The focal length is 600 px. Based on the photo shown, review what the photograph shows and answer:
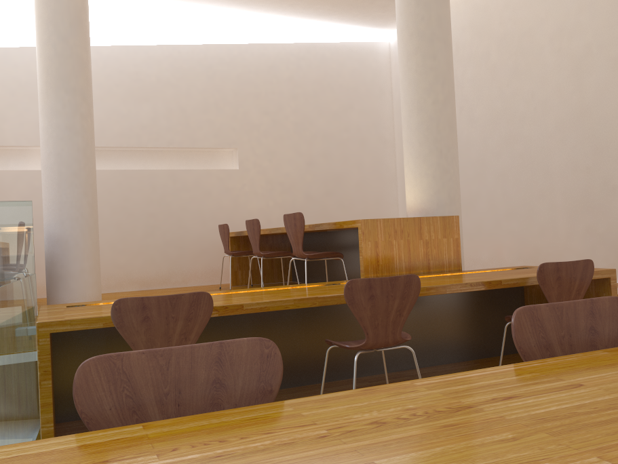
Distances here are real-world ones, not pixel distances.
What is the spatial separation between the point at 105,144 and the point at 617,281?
17.5 feet

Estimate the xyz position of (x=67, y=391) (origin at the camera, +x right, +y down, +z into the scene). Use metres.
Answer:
(-1.25, 0.82, 3.09)

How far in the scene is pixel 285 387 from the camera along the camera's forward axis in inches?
140

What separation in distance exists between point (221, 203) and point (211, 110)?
113cm

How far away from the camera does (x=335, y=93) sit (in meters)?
7.87

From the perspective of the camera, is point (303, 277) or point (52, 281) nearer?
point (52, 281)

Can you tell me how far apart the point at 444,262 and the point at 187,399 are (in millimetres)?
3173

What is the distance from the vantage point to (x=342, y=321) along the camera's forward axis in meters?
3.72

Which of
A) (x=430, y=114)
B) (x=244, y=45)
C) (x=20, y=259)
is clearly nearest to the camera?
(x=20, y=259)

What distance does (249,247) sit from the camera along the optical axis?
682cm

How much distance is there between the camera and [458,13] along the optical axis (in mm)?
6843

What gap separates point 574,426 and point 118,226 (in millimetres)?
6436

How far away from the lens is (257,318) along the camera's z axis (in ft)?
11.5

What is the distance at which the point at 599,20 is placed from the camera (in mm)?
5122

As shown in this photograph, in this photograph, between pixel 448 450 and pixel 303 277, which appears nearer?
pixel 448 450

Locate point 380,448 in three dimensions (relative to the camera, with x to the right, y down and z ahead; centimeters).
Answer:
(10, 29, 80)

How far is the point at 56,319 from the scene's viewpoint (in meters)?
2.45

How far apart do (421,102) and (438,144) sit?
346mm

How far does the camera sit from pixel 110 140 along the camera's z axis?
675 centimetres

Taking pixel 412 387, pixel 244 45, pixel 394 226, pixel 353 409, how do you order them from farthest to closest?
1. pixel 244 45
2. pixel 394 226
3. pixel 412 387
4. pixel 353 409

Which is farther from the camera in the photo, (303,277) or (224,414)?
(303,277)

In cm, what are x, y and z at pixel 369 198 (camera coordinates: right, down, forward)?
(80, -45, 803)

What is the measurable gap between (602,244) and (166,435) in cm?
511
